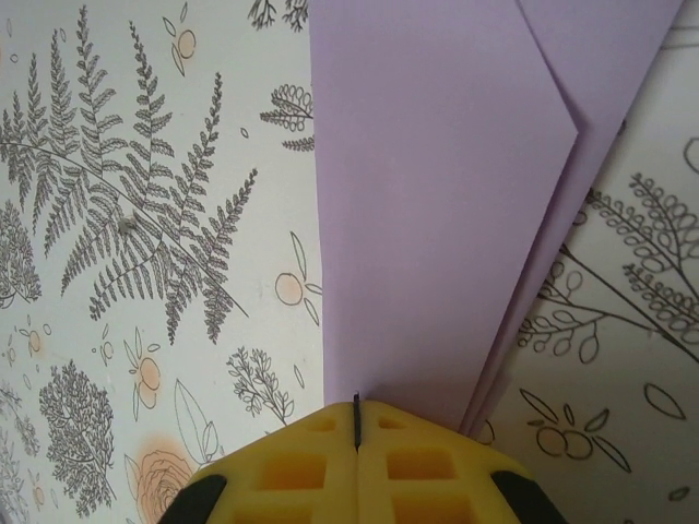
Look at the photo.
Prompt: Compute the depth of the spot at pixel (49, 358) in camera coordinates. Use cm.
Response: 17.4 cm

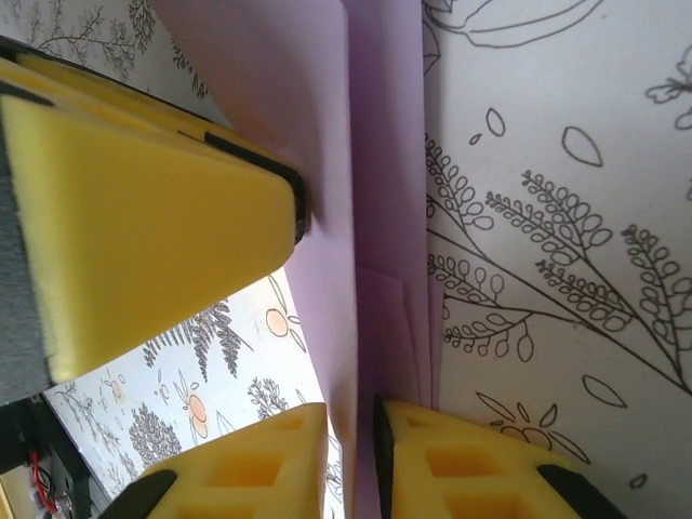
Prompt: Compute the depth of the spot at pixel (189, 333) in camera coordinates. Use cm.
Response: 14.6 cm

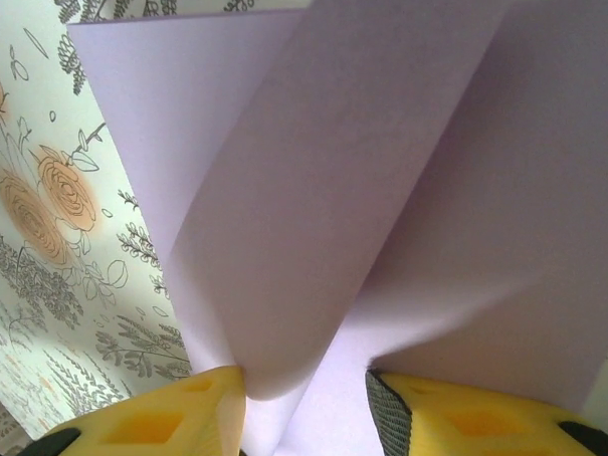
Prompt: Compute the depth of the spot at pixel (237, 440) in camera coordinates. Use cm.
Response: 8.4 cm

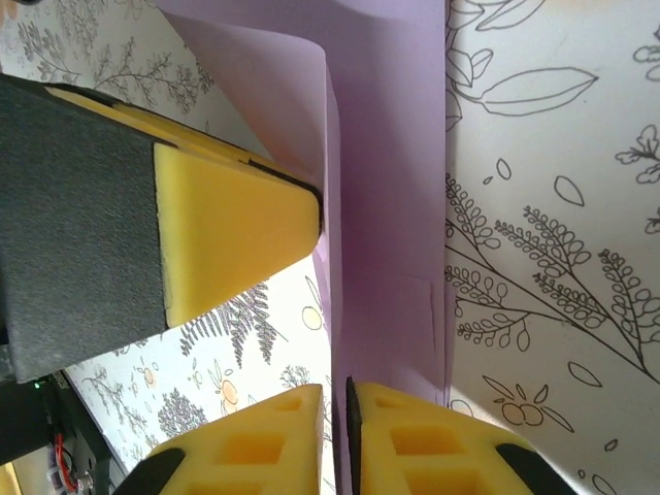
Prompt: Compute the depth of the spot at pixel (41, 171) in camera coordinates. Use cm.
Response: 6.9 cm

